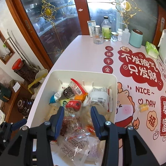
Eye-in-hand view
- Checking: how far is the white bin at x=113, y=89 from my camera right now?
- roughly 247 mm
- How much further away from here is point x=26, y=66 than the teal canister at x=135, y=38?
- roughly 551 mm
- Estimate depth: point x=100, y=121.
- roughly 76 mm
